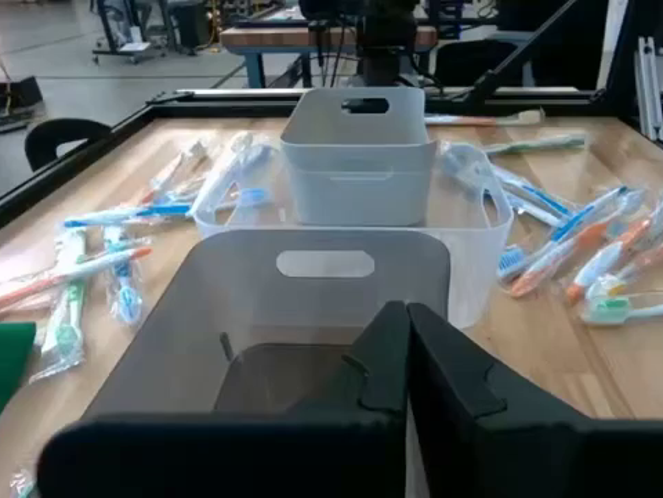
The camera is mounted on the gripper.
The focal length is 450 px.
What forward distance along the approach axis separates the fingertips from the toothbrush at (609, 311)? 18.7 cm
Is the toothbrush at (609, 311) left or right of the robot hand? right
